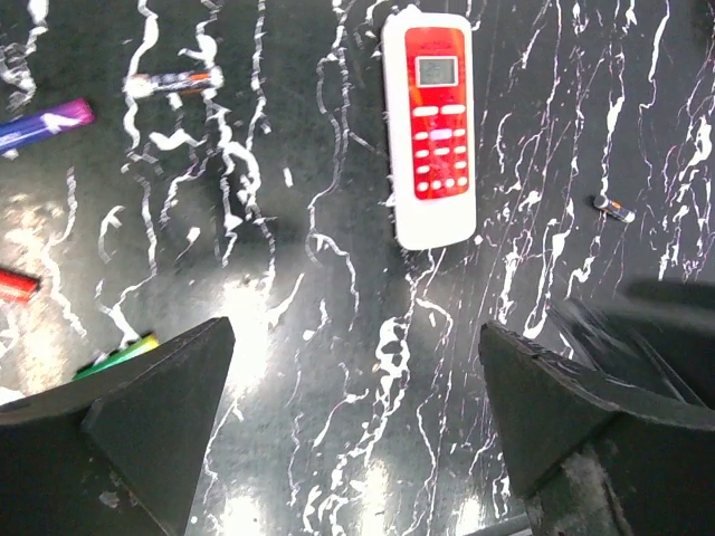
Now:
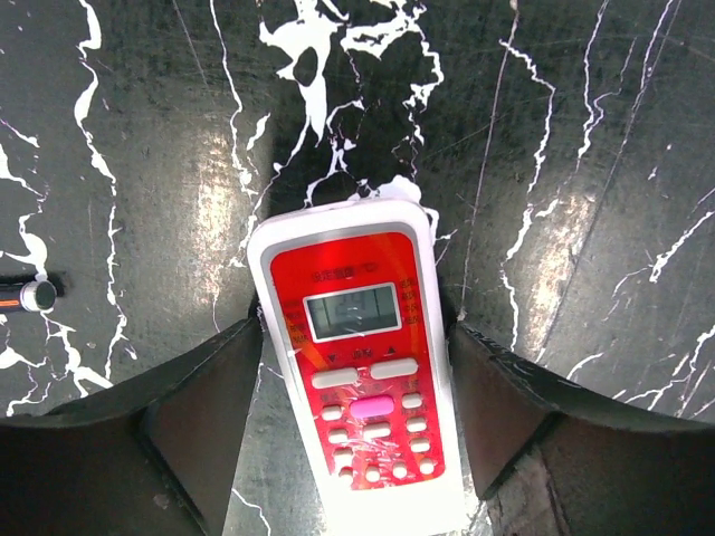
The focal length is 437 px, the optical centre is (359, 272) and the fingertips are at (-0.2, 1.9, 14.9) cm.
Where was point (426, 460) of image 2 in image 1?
[462, 175]
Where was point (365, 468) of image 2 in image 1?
[434, 178]
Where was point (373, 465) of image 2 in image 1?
[437, 175]
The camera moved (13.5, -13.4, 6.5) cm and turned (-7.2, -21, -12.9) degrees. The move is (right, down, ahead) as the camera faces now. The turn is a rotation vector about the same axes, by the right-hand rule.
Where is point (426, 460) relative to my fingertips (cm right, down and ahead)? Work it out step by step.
Same point in image 1: (462, 175)
Lens distortion: small
With the camera's turn undone = (462, 175) rotated by (7.2, 21, 12.9) degrees = (697, 143)
Disparity in y = 143 - 460 = -317 px
Pixels from centre = 143 - 272 = -129 px
Depth = (focal length * move down - pixels from centre * move ahead) / disparity = (437 * (-13.4) - (-129) * 6.5) / (-317) = (-5855.8 - (-838.5)) / (-317) = -5017.3 / (-317) = 15.8 cm
Right of the camera = (x - centre x) * depth / focal length = (426 - 359) * 15.8 / 437 = 2.4 cm
Down from the camera = (y - centre y) * depth / focal length = (460 - 272) * 15.8 / 437 = 6.8 cm
From the fingertips = (right, down, depth) - fingertips = (2.4, 6.8, 15.8) - (-0.2, 1.9, 14.9) = (2.6, 4.9, 0.9) cm
If I closed now, would that point be between the fingertips? no
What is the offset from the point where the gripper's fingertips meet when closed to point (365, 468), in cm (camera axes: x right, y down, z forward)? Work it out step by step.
Same point in image 1: (434, 178)
Lens distortion: small
With the camera's turn undone = (434, 178) rotated by (7.2, 21, 12.9) degrees = (656, 142)
Disparity in y = 142 - 468 = -326 px
Pixels from centre = 142 - 272 = -130 px
Depth = (focal length * move down - pixels from centre * move ahead) / disparity = (437 * (-13.4) - (-130) * 6.5) / (-326) = (-5855.8 - (-845)) / (-326) = -5010.8 / (-326) = 15.4 cm
Right of the camera = (x - centre x) * depth / focal length = (365 - 359) * 15.4 / 437 = 0.2 cm
Down from the camera = (y - centre y) * depth / focal length = (468 - 272) * 15.4 / 437 = 6.9 cm
From the fingertips = (right, down, depth) - fingertips = (0.2, 6.9, 15.4) - (-0.2, 1.9, 14.9) = (0.4, 5.0, 0.5) cm
If I closed now, would that point be between the fingertips? no
